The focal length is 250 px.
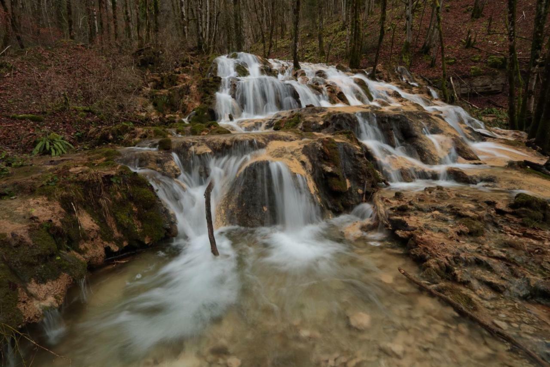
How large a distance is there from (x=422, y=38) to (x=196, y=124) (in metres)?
26.1

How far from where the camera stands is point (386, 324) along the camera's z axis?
2992 mm

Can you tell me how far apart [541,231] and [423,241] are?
2014 millimetres

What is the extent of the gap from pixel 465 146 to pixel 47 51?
20.8 metres

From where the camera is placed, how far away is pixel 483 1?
77.8ft

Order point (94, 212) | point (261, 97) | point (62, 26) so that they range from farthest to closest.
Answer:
point (62, 26) → point (261, 97) → point (94, 212)

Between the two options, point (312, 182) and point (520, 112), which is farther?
point (520, 112)

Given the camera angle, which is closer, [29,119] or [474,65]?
[29,119]

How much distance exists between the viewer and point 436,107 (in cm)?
1336

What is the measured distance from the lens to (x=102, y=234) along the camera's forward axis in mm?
4223

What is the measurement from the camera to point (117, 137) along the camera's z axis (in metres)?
7.70

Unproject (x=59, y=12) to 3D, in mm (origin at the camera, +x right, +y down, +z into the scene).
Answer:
(-19945, -15758, 23188)

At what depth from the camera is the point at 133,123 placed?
9148 mm

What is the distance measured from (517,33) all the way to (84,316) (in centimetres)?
3002

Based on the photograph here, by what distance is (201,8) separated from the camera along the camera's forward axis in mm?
17438

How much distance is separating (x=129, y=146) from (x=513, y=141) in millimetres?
13995

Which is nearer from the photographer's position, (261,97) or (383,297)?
(383,297)

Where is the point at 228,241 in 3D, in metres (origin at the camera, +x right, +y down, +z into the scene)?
(-0.96, 1.21, 5.23)

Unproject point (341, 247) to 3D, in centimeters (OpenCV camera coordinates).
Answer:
(132, 127, 496)

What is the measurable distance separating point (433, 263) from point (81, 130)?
979 cm

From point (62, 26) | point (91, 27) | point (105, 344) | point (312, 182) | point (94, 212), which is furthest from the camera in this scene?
point (62, 26)

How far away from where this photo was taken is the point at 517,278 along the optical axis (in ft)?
11.0

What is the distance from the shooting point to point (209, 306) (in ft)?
11.7
